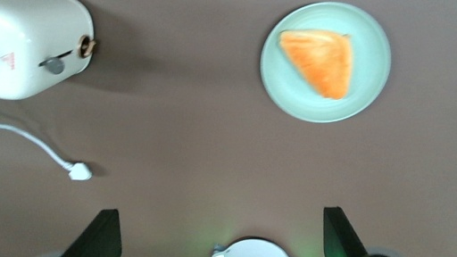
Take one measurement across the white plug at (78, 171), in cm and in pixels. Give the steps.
Physical span ≈ 4.4 cm
Endpoints: (69, 171), (91, 171)
Span in pixels = 91 - 69 = 22 px
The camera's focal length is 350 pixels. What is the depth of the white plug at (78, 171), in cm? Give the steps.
Depth = focal length * physical span / span in pixels = 350 * 4.4 / 22 = 70.0 cm
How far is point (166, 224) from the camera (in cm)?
71.5
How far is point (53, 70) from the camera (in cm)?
46.2
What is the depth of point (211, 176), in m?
0.663
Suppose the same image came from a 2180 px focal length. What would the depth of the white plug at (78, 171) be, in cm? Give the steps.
Depth = focal length * physical span / span in pixels = 2180 * 4.4 / 22 = 436.0 cm
